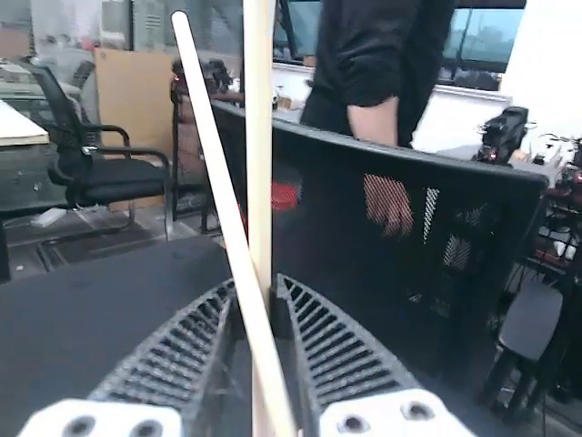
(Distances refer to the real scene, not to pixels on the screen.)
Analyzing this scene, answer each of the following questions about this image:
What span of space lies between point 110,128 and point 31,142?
68.4 centimetres

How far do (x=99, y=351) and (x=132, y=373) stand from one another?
1.256 feet

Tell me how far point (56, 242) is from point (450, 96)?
68.59 inches

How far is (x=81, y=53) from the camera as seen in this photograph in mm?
2342

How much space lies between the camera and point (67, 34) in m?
2.301

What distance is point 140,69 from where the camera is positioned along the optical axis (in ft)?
6.445

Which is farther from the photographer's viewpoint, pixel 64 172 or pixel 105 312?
pixel 64 172

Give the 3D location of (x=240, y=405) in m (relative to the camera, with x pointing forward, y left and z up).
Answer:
(0.380, 0.041, -0.177)

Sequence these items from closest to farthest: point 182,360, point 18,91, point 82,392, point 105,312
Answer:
point 182,360 → point 82,392 → point 105,312 → point 18,91

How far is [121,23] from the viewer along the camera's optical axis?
240.5cm

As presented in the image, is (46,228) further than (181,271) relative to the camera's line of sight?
Yes

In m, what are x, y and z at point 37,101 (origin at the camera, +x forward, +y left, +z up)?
(1.896, 1.134, 0.508)

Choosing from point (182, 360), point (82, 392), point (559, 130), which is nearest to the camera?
point (182, 360)

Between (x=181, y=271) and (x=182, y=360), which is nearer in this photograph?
(x=182, y=360)

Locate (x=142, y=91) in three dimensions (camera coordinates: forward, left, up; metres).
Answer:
(1.991, 0.689, 0.581)

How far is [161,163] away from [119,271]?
1.242 meters

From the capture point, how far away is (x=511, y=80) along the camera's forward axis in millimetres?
1639

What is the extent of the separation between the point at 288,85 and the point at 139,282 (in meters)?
1.873

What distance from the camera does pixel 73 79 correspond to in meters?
2.045

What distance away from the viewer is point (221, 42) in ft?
8.895

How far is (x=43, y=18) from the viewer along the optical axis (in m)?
2.228

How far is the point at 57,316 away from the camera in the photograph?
463 mm

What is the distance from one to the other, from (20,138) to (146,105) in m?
1.001
